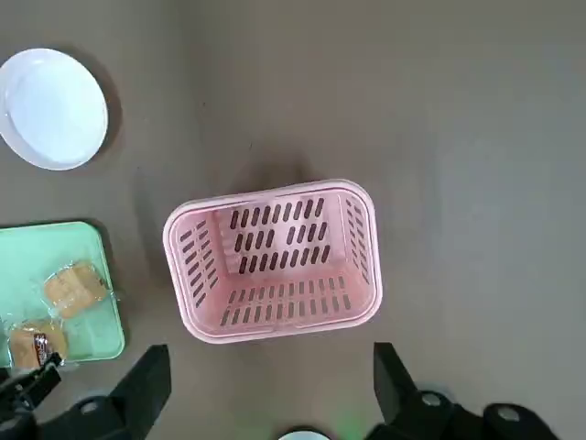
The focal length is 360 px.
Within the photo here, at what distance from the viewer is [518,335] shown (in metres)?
0.64

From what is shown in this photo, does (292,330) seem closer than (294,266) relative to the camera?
Yes

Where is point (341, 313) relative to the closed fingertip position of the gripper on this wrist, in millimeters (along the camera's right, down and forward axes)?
(74, 74, 339)

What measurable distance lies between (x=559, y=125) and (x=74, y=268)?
0.83 meters

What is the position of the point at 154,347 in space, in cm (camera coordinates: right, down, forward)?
(-5.3, 4.8, 13.3)

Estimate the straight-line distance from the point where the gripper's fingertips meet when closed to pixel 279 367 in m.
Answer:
0.56

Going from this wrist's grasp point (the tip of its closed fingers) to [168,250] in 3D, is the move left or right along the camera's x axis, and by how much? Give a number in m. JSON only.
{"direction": "left", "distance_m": 0.156}

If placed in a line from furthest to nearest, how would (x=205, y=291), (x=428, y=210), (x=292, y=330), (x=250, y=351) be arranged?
1. (x=250, y=351)
2. (x=428, y=210)
3. (x=205, y=291)
4. (x=292, y=330)

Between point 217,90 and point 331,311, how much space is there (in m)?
0.38

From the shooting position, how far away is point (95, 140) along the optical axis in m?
0.58

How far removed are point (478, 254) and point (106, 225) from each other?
0.65 meters

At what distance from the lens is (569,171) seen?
572 millimetres

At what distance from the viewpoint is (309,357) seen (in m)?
0.66

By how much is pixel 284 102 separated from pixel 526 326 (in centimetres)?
58.2

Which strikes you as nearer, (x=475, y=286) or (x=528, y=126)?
(x=528, y=126)

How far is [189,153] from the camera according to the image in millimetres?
585

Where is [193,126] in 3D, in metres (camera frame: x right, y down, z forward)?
(-0.163, -0.154, 0.575)

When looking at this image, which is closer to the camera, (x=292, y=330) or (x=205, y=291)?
(x=292, y=330)

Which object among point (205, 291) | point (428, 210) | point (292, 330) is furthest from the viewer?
point (428, 210)

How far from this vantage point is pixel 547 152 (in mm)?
567

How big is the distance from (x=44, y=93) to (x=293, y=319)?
53.5cm

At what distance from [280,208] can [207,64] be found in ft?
0.84

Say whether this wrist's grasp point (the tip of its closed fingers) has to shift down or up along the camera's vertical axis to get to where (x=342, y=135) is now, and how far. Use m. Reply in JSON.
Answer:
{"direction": "up", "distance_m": 0.194}

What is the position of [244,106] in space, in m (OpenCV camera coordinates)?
(-0.079, -0.183, 0.566)

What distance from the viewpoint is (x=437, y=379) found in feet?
2.18

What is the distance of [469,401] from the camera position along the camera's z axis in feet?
2.21

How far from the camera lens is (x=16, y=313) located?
65.7 centimetres
